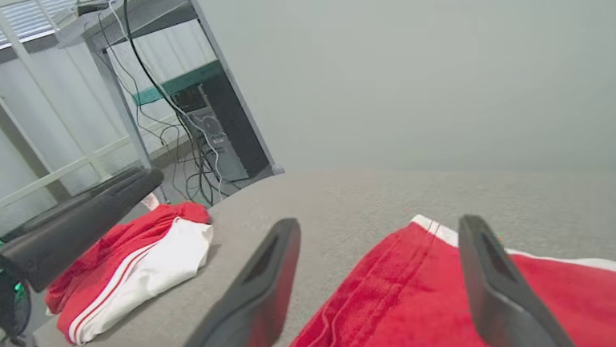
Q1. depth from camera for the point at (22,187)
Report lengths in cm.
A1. It's 241.2 cm away.

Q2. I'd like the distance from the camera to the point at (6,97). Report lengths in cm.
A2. 233.2 cm, roughly.

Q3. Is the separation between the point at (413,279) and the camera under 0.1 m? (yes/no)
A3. No

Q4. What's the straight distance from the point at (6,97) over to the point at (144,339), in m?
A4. Looks like 2.498 m.

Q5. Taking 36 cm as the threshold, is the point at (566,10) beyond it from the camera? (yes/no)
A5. Yes

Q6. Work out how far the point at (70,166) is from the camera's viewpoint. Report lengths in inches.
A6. It's about 99.3 in away.

